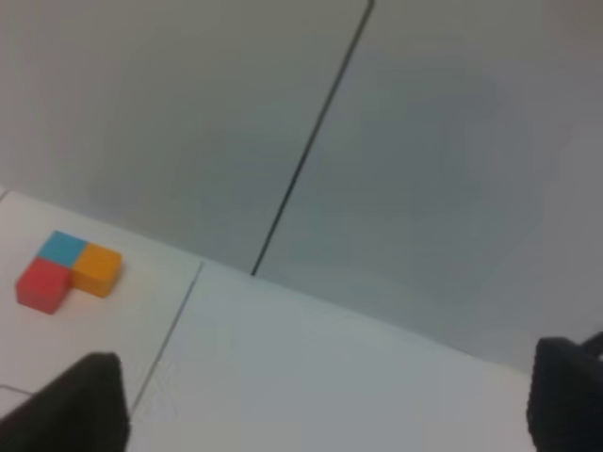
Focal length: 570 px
[request] From the camera, how far is the template at <66, 271>?
[reply] Looks like 23.7 inches.
[request] How far does pixel <467, 428> lie from the point of view of this shot?
[reply] The camera is 26.0 inches from pixel <467, 428>.
[request] Not the pixel distance, the real one: how far is pixel <229, 250> from the template at <66, 271>?
[reply] roughly 7.2 inches
[request] Estimate how far from the lens pixel <95, 145> is.
[reply] It's 23.9 inches away.
